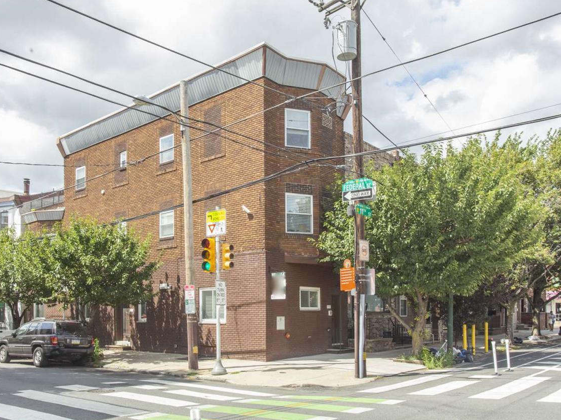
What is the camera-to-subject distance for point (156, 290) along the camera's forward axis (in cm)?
2336

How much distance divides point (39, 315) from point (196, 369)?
17644 millimetres

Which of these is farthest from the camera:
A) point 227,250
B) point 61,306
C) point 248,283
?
point 61,306

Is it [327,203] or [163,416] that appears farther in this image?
[327,203]

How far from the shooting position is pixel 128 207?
2522 cm

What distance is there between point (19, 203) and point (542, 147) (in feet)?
103

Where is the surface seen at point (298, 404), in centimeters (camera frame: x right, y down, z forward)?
(33, 375, 1078)

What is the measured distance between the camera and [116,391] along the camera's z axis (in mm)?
12393

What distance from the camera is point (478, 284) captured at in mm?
18779

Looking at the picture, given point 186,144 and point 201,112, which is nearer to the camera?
point 186,144

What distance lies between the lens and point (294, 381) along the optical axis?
14.8 metres

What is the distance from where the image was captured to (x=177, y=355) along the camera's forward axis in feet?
69.6

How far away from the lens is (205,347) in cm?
2079

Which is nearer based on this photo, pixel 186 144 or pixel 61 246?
pixel 186 144

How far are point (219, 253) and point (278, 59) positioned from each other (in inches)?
305

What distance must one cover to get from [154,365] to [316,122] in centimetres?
1040

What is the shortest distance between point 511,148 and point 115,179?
64.3 feet

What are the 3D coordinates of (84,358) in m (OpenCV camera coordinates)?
(-6.86, 5.21, 19.26)

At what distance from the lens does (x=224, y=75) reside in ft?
69.6

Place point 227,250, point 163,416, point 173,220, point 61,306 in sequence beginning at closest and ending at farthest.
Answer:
point 163,416, point 227,250, point 173,220, point 61,306

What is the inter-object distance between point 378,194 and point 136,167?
38.9 feet

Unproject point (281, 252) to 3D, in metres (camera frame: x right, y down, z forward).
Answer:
(0.03, 1.49, 19.69)

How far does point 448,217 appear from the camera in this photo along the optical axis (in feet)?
55.8
